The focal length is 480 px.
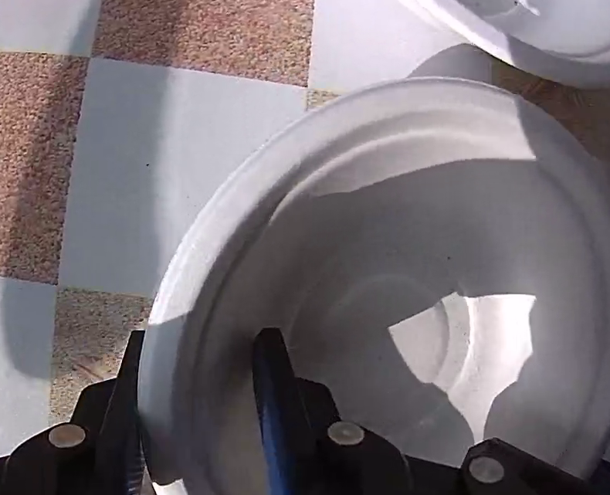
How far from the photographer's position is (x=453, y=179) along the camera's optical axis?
108 mm

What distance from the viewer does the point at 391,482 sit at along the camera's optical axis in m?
0.064

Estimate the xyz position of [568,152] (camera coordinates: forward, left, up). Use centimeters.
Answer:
(9.5, -6.1, 2.0)

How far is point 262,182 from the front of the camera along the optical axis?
0.276ft

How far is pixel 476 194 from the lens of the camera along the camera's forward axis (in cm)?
11.0

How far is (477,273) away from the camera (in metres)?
0.123

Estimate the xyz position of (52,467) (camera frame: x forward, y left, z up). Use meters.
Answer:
(0.058, 0.036, -0.034)

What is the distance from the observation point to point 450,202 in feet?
0.368

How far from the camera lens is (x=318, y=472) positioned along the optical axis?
69mm

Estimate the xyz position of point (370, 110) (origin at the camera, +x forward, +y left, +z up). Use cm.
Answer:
(8.7, -1.3, 2.5)

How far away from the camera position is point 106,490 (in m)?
0.060

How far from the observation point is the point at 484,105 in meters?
0.091
